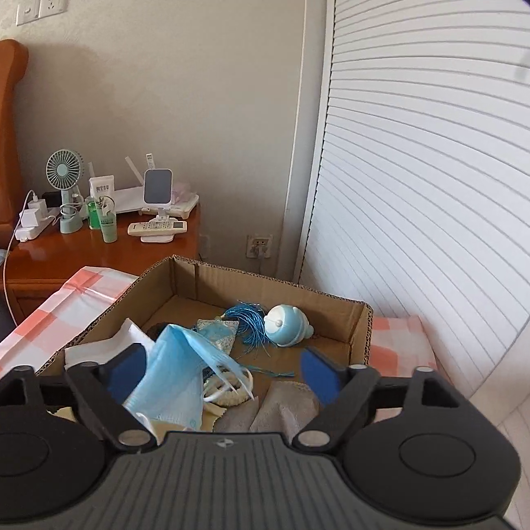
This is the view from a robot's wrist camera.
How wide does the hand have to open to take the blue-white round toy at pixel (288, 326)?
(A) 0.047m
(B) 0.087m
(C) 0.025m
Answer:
A
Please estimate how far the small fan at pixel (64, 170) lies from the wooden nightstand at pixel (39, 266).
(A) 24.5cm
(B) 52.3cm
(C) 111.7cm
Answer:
A
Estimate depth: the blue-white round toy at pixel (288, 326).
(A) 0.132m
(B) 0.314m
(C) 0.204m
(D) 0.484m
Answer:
B
